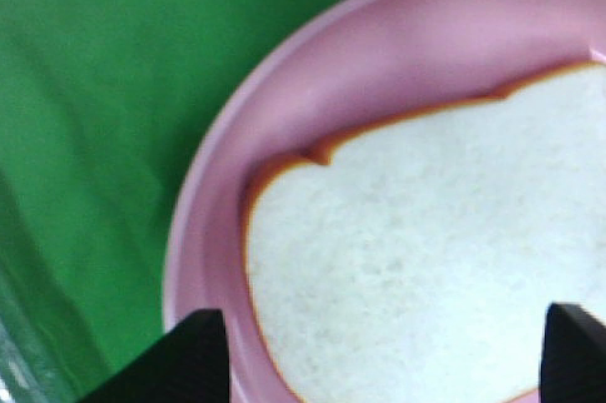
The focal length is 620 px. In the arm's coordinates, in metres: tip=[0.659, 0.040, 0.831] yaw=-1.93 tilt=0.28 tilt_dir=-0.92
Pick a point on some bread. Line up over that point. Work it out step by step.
Bread: at (415, 243)
Where the gripper would land: (343, 257)
Error right in the picture ≈ 0.023 m
Error up in the picture ≈ 0.004 m
Picture right, in the arm's axes = (cos(yaw), sin(yaw)) = (cos(-1.93), sin(-1.93)) = (-0.352, -0.936)
Picture up, in the arm's axes = (-sin(yaw), cos(yaw)) = (0.936, -0.352)
Move = error right × picture right + error up × picture up = 0.023 × (-0.352, -0.936) + 0.004 × (0.936, -0.352) = (-0.004, -0.023) m
Goal = tip + move = (0.659, 0.040) + (-0.004, -0.023) = (0.655, 0.017) m
Length of the move = √((-0.004)² + (-0.023)²) = 0.023 m
Already lined up (within 0.02 m)? 0.023 ≥ 0.02, so no
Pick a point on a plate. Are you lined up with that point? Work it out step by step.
Plate: at (448, 33)
Where the gripper would land: (343, 257)
Error right in the picture ≈ 0.034 m
Error up in the picture ≈ 0.071 m
Picture right, in the arm's axes = (cos(yaw), sin(yaw)) = (cos(-1.93), sin(-1.93)) = (-0.352, -0.936)
Picture up, in the arm's axes = (-sin(yaw), cos(yaw)) = (0.936, -0.352)
Move = error right × picture right + error up × picture up = 0.034 × (-0.352, -0.936) + 0.071 × (0.936, -0.352) = (0.054, -0.057) m
Goal = tip + move = (0.659, 0.040) + (0.054, -0.057) = (0.713, -0.017) m
Length of the move = √(0.054² + (-0.057)²) = 0.079 m
Lined up (within 0.02 m)? 0.079 ≥ 0.02, so no
